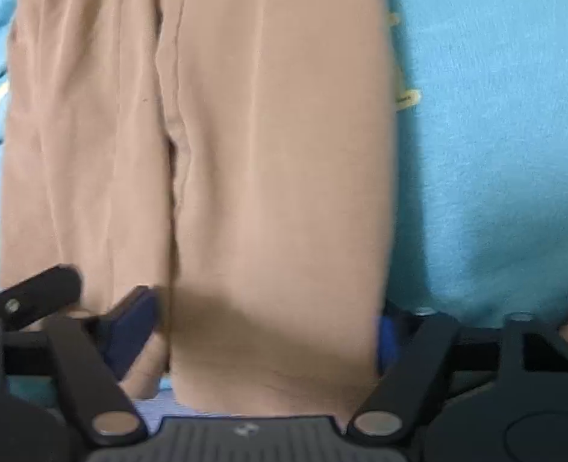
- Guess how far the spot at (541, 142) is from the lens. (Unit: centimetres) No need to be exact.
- About 14 centimetres from the camera.
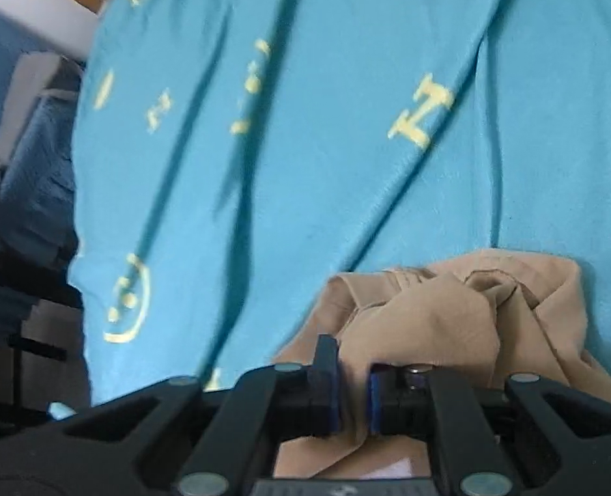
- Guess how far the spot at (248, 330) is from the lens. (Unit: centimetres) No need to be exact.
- About 27 centimetres from the camera.
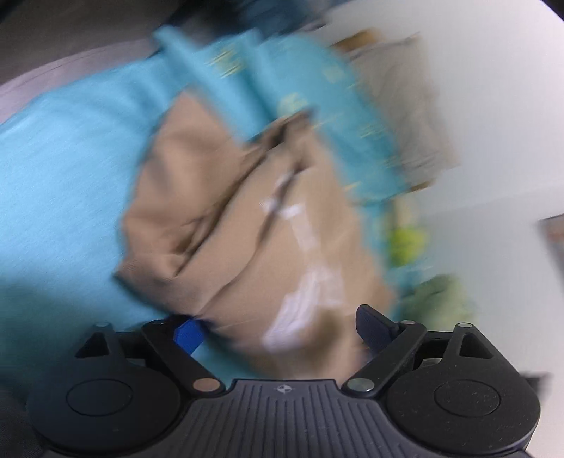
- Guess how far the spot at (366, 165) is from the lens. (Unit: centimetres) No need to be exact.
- About 54 centimetres from the camera.
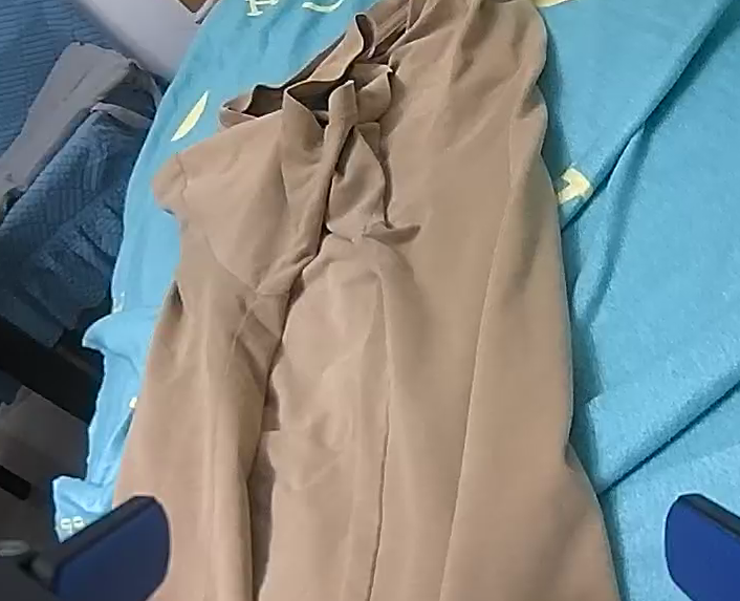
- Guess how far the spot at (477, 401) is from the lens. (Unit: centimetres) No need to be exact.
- About 27 centimetres from the camera.
